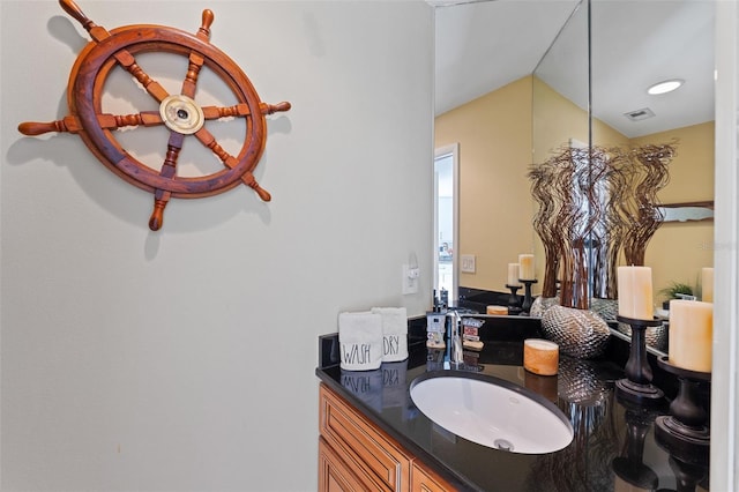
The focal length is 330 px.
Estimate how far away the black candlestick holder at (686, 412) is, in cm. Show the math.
Endpoints: (689, 370), (685, 453)
Real size ≈ 18.2 cm
Size in pixels = sqrt((689 - 685)^2 + (453 - 370)^2) = 83 px
Distance from the camera = focal length * real size / size in pixels = 330 * 18.2 / 83 = 72.4 cm
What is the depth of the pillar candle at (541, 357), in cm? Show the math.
Endpoints: (541, 339), (541, 376)
Real size ≈ 12.1 cm
Size in pixels = 376 - 339 = 37 px
Distance from the camera = focal length * real size / size in pixels = 330 * 12.1 / 37 = 107.9 cm
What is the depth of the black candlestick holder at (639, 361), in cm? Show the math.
Endpoints: (642, 319), (640, 402)
Real size ≈ 23.5 cm
Size in pixels = sqrt((642 - 640)^2 + (402 - 319)^2) = 83 px
Distance from the camera = focal length * real size / size in pixels = 330 * 23.5 / 83 = 93.4 cm
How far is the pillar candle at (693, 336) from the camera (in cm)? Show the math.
Endpoints: (691, 300), (689, 370)
Real size ≈ 15.6 cm
Size in pixels = sqrt((691 - 689)^2 + (370 - 300)^2) = 70 px
Distance from the camera = focal length * real size / size in pixels = 330 * 15.6 / 70 = 73.5 cm
